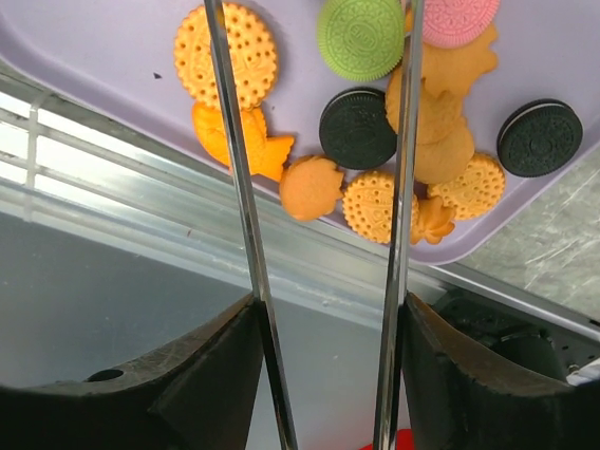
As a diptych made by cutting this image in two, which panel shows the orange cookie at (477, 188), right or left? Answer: Right.
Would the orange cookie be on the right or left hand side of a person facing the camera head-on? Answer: Left.
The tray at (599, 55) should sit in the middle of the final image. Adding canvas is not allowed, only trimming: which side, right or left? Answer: Left.
